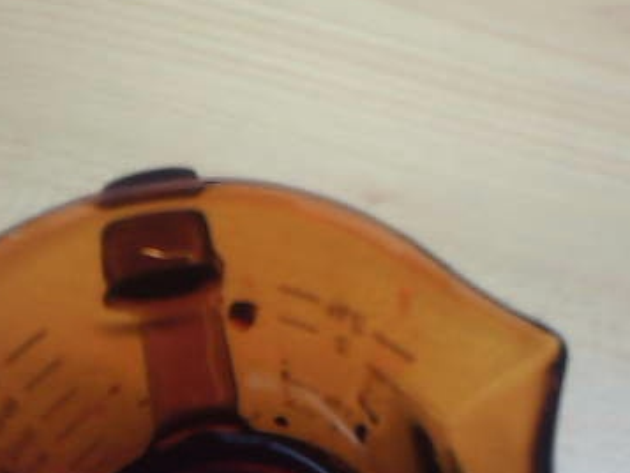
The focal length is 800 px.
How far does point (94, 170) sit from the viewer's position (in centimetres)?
17.2

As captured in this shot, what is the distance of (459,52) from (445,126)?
0.091 ft

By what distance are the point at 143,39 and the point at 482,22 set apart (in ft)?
0.288

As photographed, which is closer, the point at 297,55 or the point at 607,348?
the point at 607,348

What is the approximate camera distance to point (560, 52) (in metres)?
0.198

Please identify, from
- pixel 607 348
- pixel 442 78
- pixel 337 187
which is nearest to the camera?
pixel 607 348

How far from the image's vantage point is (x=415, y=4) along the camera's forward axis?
0.212 meters

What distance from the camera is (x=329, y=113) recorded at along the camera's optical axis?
0.184m

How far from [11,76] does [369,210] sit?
0.095 meters

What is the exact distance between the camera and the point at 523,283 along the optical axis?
0.154 m

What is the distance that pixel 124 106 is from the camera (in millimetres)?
186

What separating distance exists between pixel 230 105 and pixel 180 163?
0.83 inches

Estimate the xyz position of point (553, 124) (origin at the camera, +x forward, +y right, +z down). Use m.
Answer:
(0.182, 0.054, -0.025)

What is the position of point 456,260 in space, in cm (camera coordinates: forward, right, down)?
(15.7, 2.7, 0.5)

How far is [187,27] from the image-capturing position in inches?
8.06

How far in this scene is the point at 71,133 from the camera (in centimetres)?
18.0

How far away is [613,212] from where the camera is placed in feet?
0.542

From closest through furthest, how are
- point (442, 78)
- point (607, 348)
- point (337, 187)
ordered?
point (607, 348)
point (337, 187)
point (442, 78)

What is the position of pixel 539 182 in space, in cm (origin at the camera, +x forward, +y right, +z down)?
(17.0, 4.7, -1.1)

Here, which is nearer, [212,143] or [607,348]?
[607,348]

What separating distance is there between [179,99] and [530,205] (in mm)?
83

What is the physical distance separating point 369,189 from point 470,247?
25mm

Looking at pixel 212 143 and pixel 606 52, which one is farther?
pixel 606 52
